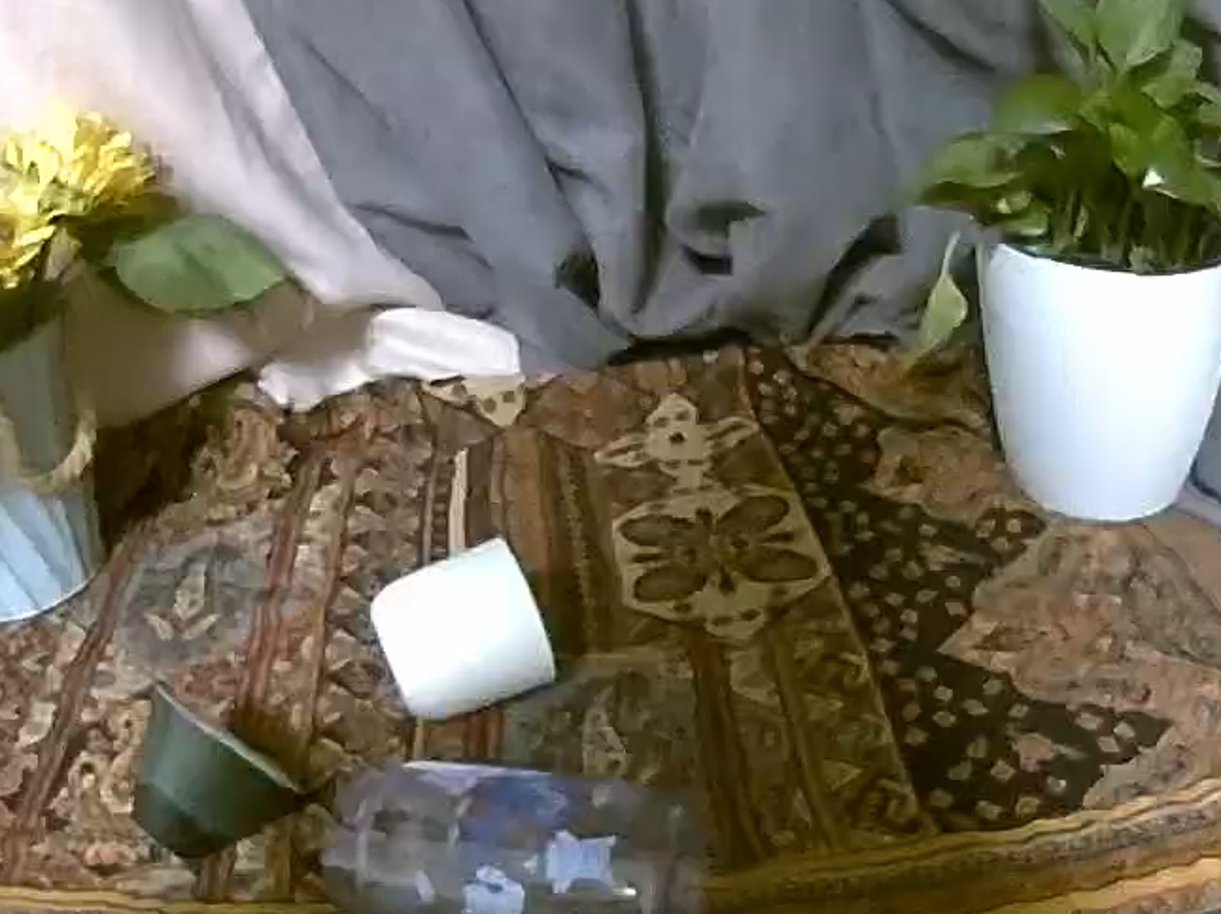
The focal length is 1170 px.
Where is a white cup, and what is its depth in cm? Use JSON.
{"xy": [456, 627], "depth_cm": 48.2}
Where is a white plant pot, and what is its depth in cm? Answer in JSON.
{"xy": [1108, 363], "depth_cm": 49.9}
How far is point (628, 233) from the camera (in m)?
0.63
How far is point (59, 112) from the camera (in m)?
0.53
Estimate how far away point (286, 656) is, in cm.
56.7
